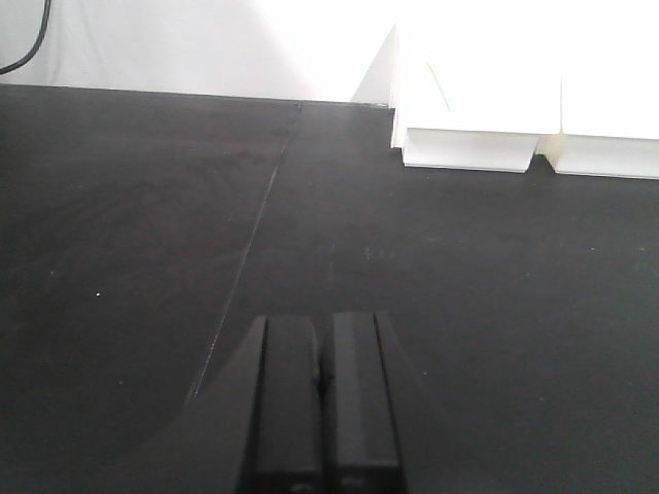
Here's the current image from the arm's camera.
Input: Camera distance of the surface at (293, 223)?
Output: around 44.7 centimetres
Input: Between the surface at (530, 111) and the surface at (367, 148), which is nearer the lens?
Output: the surface at (530, 111)
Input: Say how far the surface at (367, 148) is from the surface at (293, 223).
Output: around 18.0 centimetres
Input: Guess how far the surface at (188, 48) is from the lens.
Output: around 71.0 centimetres
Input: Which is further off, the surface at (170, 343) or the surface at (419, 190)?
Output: the surface at (419, 190)
